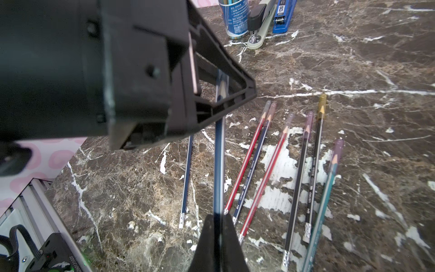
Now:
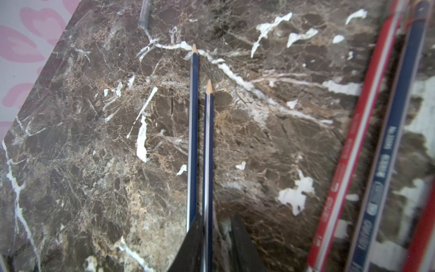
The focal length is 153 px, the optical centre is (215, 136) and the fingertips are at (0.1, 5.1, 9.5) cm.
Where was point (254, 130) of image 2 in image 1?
[214, 160]
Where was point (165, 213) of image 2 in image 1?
[172, 196]
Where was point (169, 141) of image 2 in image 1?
[176, 164]
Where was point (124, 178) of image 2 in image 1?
[152, 181]
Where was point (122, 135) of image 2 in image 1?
[152, 161]
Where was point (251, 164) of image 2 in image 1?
[210, 174]
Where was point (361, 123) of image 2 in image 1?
[247, 160]
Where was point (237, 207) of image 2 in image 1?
[203, 191]
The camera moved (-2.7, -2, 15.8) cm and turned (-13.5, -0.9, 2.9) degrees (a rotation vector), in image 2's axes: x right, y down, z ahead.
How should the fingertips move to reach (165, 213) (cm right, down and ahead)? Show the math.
In image 1: (172, 196)
Lens distortion: small
With the camera's turn undone = (172, 196) rotated by (13.5, 0.9, -2.9) degrees = (179, 159)
Shift in y = 159 - 213 = -54 px
Pixels from centre = 159 - 136 = 23 px
Depth = (focal length * move down - pixels from centre * move ahead) / shift = (153 * (-2) - 23 * 15.8) / (-54) = (-306 - 363.4) / (-54) = -669.4 / (-54) = 12.4 cm
Right of the camera ~ -4.1 cm
Down from the camera ~ 5.8 cm
From the fingertips = (right, down, depth) - fingertips = (-4.1, 5.8, 12.4) - (0.1, 5.1, 9.5) = (-4.2, 0.7, 2.9) cm
Between the fingers? no
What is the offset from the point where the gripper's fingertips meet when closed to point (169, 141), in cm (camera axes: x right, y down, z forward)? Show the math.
In image 1: (176, 164)
Lens distortion: small, but non-square pixels can throw off triangulation
Depth by eye ~ 13.2 cm
Right of the camera = (x - centre x) * depth / focal length = (169 - 215) * 13.2 / 153 = -4.0 cm
Down from the camera = (y - centre y) * depth / focal length = (141 - 136) * 13.2 / 153 = 0.4 cm
From the fingertips = (right, down, depth) - fingertips = (-4.0, 0.4, 13.2) - (0.1, 5.1, 9.5) = (-4.1, -4.7, 3.7) cm
Between the fingers? no
